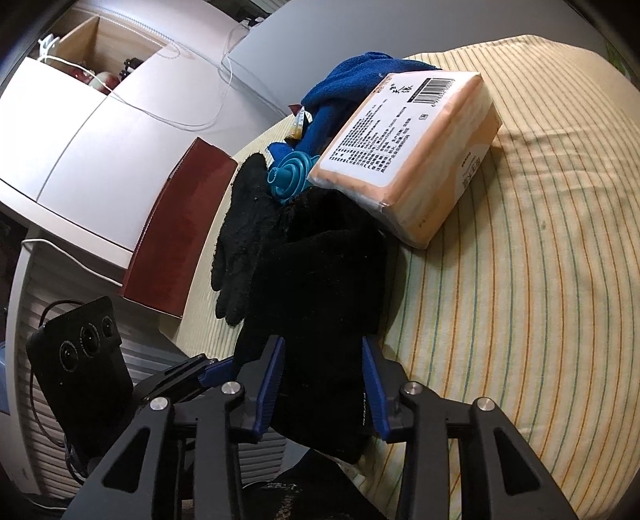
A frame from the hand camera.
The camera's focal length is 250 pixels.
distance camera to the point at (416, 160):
9.1 cm
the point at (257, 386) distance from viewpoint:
7.8 cm
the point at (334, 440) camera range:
10.4 cm
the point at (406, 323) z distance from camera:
11.7 cm
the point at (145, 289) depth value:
28.9 cm
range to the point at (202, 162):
35.8 cm
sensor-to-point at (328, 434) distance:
10.5 cm
